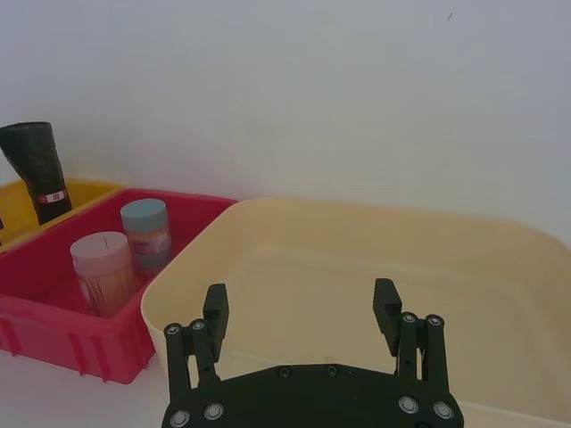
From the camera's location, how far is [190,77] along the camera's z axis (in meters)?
0.425

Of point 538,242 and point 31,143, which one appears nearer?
point 538,242

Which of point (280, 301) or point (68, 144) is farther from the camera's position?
point (68, 144)

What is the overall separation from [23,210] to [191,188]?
0.277m

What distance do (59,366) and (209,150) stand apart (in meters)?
0.288

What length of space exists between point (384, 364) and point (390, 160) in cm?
21.3

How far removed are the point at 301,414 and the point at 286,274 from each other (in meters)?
0.314

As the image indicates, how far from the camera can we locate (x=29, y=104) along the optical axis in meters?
0.514

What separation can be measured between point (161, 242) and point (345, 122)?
0.822 feet

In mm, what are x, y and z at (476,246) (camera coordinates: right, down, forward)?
(210, 36, 386)

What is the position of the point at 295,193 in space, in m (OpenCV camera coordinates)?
(0.011, -0.027, 0.449)

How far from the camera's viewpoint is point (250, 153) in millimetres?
447

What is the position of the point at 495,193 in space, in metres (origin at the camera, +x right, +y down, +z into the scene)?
(0.220, -0.021, 0.367)

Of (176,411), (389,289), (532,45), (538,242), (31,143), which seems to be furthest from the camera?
(31,143)

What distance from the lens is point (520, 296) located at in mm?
353

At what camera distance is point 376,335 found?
322mm

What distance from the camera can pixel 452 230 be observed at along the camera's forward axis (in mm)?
389

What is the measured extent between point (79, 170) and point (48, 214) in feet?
0.367

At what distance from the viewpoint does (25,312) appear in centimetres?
25.8

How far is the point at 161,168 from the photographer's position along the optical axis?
500 mm

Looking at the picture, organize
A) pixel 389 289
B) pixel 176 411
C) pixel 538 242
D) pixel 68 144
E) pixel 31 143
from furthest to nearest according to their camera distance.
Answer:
pixel 68 144
pixel 31 143
pixel 538 242
pixel 389 289
pixel 176 411

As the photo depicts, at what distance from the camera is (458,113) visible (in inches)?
13.77

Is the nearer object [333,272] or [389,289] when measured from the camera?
[389,289]
